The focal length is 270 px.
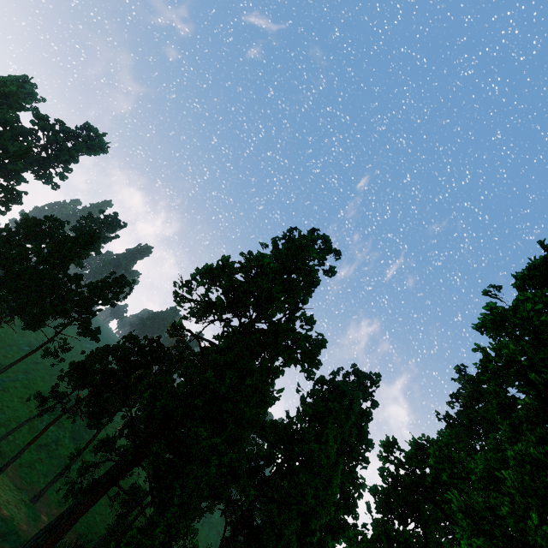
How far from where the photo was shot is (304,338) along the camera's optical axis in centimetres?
3039

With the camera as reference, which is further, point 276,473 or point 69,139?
point 69,139

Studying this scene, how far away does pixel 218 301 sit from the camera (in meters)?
30.7

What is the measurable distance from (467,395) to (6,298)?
86.4 m

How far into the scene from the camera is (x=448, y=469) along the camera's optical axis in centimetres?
1138

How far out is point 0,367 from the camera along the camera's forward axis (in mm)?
59156

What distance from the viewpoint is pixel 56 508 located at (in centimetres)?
4247

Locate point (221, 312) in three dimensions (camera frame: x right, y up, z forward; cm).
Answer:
(-701, -507, 3647)

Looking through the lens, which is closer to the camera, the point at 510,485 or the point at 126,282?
the point at 510,485

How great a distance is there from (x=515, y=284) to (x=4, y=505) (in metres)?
55.6

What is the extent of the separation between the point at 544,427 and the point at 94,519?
2622 inches

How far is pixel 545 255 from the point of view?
59.0 feet

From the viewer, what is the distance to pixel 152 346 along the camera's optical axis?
43.8 meters

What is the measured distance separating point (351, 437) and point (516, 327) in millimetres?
27540

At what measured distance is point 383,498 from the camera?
15.2 meters

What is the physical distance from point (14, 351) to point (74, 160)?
5285cm

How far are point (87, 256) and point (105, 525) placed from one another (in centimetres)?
5465

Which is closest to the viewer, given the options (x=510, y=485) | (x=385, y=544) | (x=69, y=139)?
(x=510, y=485)

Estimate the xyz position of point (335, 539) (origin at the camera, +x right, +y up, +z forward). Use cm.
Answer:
(664, -2884, 2972)

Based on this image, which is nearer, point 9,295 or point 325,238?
point 325,238

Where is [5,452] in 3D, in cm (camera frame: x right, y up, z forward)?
(-4133, -2749, 4219)

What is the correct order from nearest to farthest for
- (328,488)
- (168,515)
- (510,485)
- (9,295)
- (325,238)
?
(510,485) → (168,515) → (328,488) → (325,238) → (9,295)

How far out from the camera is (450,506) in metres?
12.8
